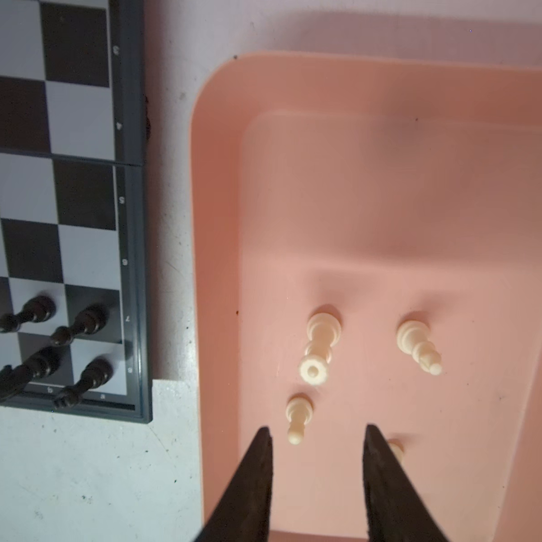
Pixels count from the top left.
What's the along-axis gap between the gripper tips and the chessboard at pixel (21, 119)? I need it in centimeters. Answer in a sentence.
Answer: In the pointing direction, the distance still to close between the jaws and the chessboard at pixel (21, 119) is 8.5 centimeters.
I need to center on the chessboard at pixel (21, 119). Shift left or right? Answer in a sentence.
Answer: To reach the chessboard at pixel (21, 119), the hand has to go left.
